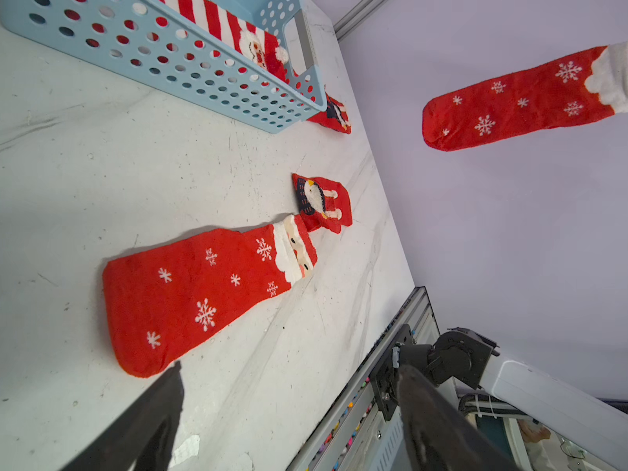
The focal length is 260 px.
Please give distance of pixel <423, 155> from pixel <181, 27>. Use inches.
About 25.3 inches.
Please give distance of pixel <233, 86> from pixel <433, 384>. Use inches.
About 18.9 inches.
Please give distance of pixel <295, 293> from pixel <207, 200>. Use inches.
About 5.8 inches.
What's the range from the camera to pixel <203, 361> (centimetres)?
About 21.8 centimetres.
